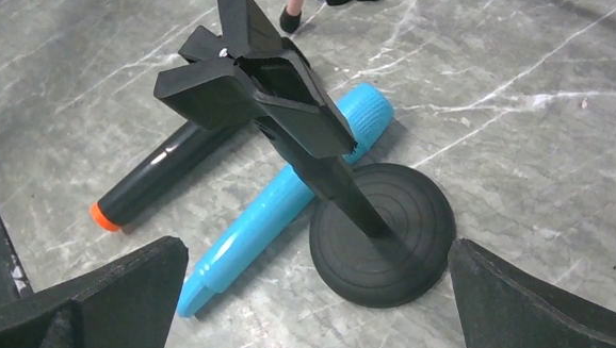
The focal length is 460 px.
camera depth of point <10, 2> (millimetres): 728
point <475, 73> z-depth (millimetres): 372
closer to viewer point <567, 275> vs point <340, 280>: point <567, 275>
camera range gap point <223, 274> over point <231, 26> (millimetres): 195
